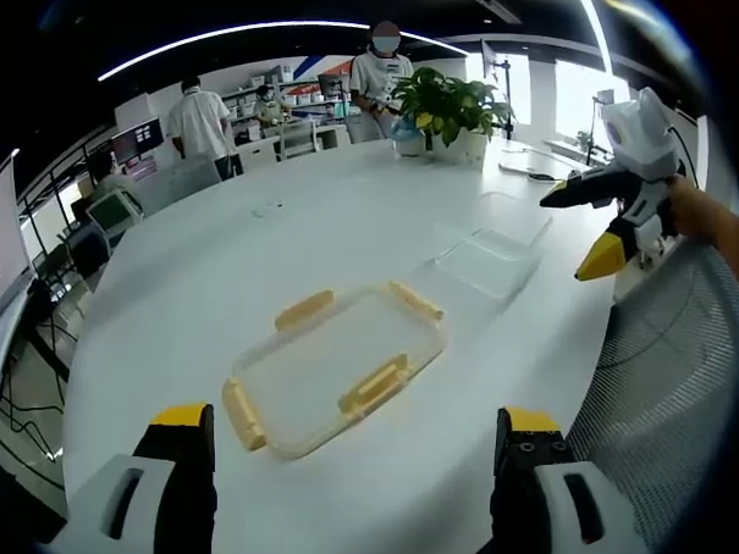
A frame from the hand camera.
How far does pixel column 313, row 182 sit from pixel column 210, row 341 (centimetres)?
53.2 cm.
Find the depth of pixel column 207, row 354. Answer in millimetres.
217 mm.
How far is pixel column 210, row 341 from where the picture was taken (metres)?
0.232 m.
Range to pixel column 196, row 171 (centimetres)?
105.9 cm.
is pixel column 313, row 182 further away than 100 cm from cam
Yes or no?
No.
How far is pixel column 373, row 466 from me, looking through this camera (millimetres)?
137 mm.
